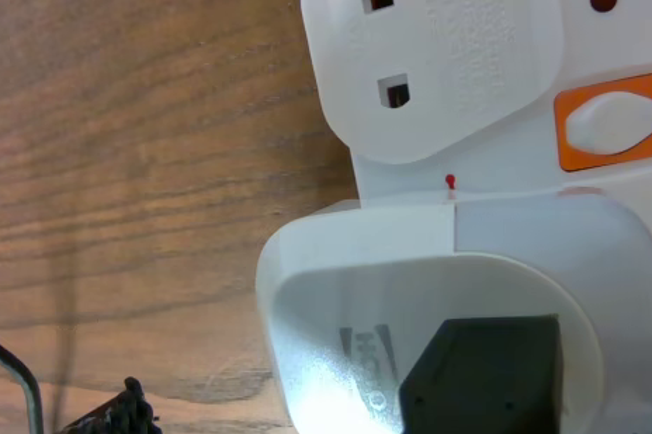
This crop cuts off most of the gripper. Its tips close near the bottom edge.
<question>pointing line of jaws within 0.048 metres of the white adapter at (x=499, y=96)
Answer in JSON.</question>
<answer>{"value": false}</answer>
